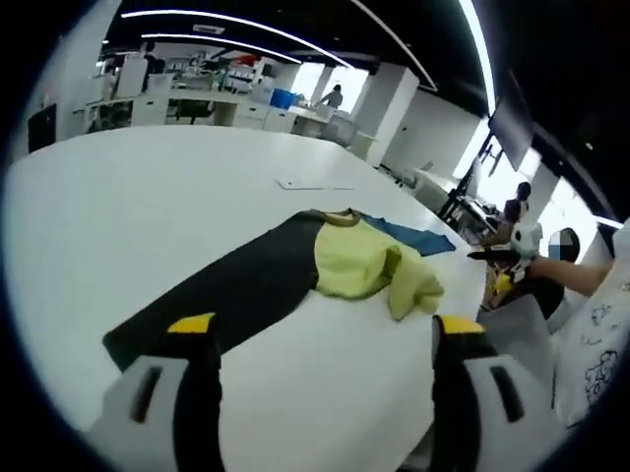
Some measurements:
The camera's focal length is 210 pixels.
Seen from the camera, pixel (464, 144) lies at a depth of 381 centimeters.
Going straight from pixel (351, 104) to pixel (360, 90) covers 50 centimeters.
Pixel (360, 90) lies at roughly 476 centimeters from the camera.
